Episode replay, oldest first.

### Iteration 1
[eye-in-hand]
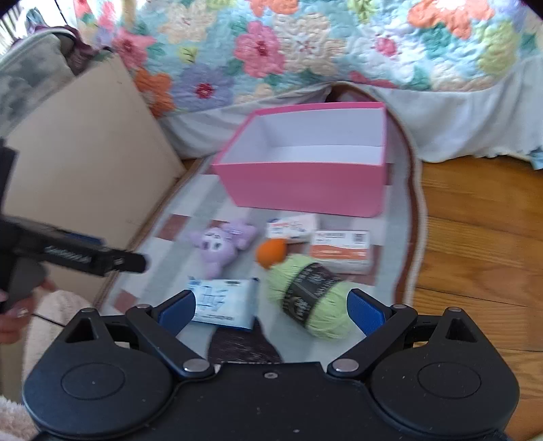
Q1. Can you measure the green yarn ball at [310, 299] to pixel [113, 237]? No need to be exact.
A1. 48 centimeters


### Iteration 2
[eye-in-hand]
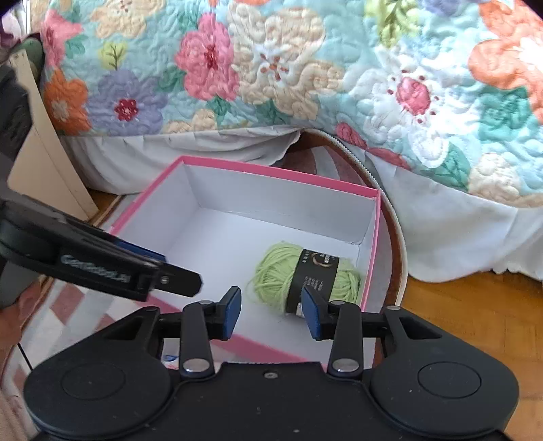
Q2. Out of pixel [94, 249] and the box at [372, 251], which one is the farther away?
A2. the box at [372, 251]

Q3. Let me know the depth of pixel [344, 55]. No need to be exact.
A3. 19 centimeters

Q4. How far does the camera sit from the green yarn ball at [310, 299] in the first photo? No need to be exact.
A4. 26 centimeters

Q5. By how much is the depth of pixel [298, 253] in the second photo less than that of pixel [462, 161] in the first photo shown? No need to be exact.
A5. 13 centimeters

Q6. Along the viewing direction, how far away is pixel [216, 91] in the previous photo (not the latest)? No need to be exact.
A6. 56 centimeters

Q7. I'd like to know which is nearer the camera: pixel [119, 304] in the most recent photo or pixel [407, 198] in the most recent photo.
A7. pixel [407, 198] in the most recent photo

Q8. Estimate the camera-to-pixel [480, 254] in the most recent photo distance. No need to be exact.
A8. 24 centimeters

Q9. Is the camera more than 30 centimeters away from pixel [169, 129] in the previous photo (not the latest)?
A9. yes

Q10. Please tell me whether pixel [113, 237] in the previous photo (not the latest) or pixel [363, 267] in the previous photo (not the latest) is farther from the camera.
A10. pixel [113, 237] in the previous photo (not the latest)

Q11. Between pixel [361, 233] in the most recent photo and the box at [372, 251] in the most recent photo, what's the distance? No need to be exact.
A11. 11 centimeters

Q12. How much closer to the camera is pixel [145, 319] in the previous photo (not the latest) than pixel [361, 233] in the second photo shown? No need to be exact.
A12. 26 centimeters

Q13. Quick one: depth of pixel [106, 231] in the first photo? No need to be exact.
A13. 49 centimeters

